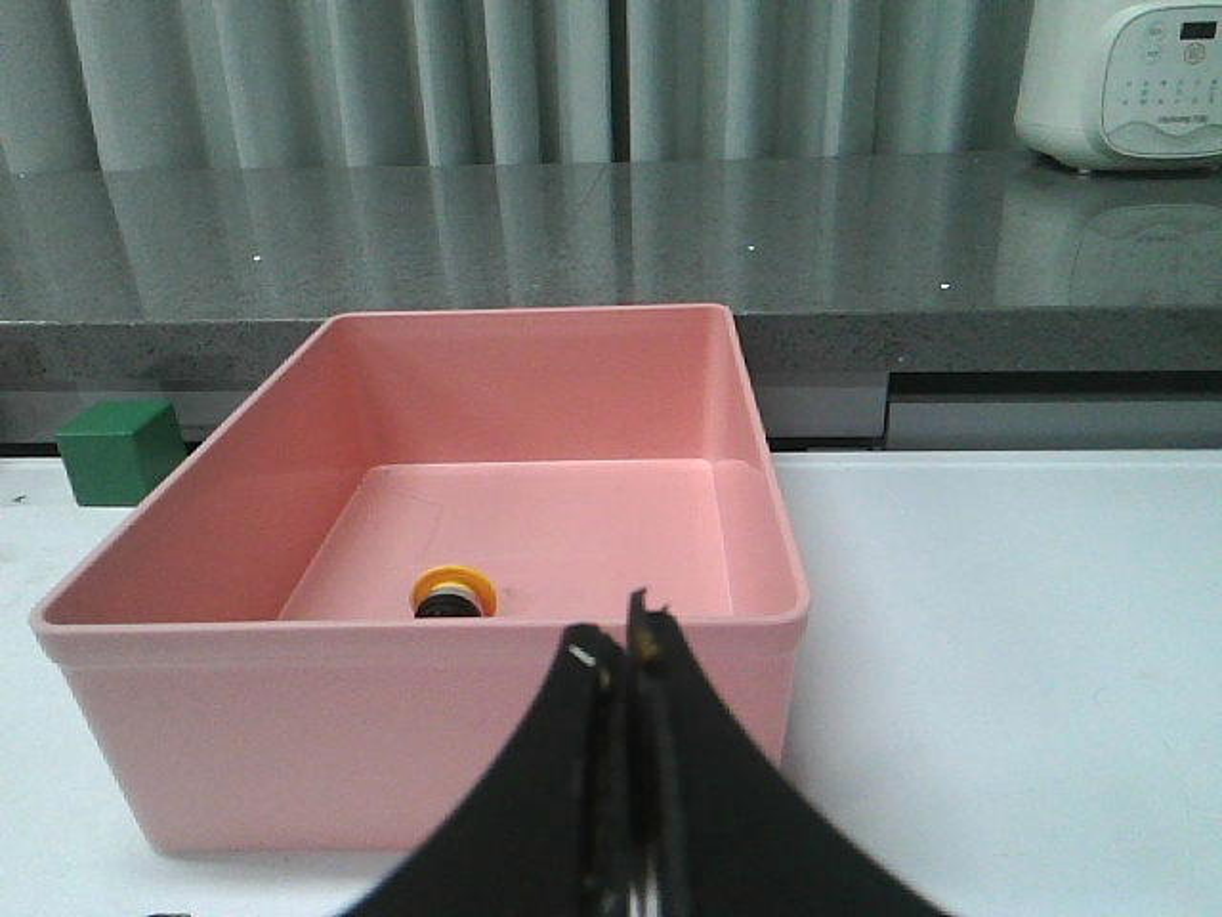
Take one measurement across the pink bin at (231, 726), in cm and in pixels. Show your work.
Actual span ≈ 24.5 cm
Opposite edges: (52, 660), (778, 485)
Span in the image = √((778 − 52)² + (660 − 485)²) = 747 px
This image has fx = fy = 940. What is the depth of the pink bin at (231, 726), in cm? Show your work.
Distance = focal length × actual span / span in the image = 940 × 24.5 / 747 = 30.8 cm
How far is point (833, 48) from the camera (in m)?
1.09
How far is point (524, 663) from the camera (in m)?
0.29
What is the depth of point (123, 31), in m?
1.14
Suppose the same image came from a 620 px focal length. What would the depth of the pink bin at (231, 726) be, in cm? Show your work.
Distance = focal length × actual span / span in the image = 620 × 24.5 / 747 = 20.3 cm
